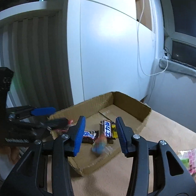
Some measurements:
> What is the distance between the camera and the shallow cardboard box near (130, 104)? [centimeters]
30.6 centimeters
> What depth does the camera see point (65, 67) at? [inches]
9.1 inches
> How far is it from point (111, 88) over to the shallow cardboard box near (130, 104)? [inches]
4.2 inches
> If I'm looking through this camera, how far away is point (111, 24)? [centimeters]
24.1 centimeters
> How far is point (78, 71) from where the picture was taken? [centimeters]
23.7 centimeters
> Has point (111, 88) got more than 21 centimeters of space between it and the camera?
yep
